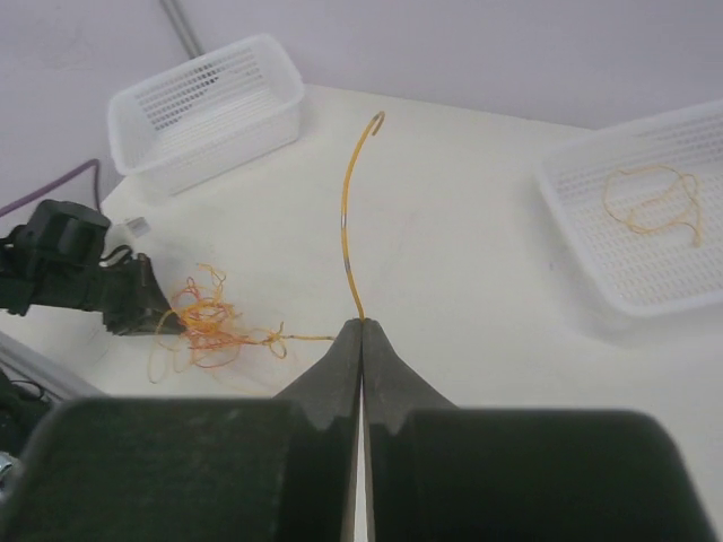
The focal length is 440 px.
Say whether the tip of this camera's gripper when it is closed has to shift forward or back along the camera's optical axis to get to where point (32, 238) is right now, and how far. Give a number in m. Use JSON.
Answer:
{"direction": "forward", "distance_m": 0.312}

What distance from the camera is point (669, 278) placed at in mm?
572

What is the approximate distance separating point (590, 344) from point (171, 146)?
2.772 ft

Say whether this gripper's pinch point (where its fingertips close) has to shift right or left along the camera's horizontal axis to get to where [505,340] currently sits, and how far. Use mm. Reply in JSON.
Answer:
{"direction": "right", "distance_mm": 186}

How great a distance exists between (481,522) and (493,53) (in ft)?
2.653

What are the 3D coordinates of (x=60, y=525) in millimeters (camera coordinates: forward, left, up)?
(29, 20, -16)

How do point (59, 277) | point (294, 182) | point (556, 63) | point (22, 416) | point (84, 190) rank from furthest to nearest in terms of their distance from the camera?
point (84, 190) → point (294, 182) → point (556, 63) → point (22, 416) → point (59, 277)

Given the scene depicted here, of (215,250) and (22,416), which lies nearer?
(22,416)

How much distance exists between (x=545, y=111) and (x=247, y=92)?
60.2 cm

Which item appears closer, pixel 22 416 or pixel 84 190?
pixel 22 416

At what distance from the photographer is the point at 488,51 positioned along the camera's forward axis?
713mm

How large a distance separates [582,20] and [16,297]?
791 millimetres

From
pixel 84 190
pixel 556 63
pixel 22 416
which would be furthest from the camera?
pixel 84 190

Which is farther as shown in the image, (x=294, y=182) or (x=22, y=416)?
(x=294, y=182)

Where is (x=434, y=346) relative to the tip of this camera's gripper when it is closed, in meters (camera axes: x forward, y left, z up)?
(0.433, -0.096, -0.074)

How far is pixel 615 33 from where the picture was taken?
61.1 centimetres

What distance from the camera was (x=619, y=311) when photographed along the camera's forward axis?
465 mm

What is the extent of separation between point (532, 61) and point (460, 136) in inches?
6.31

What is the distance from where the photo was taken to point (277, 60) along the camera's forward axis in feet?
2.831

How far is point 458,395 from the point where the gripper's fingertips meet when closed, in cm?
43.0

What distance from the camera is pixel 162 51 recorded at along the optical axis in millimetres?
946

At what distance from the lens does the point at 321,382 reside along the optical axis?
88mm

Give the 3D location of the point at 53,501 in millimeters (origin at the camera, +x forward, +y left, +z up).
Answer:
(30, 21, -15)

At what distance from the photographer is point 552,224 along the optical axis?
2.145ft

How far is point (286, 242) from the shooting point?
719 millimetres

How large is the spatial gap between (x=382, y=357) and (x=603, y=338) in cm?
54.1

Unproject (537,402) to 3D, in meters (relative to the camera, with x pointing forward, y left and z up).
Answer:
(0.523, -0.208, -0.150)
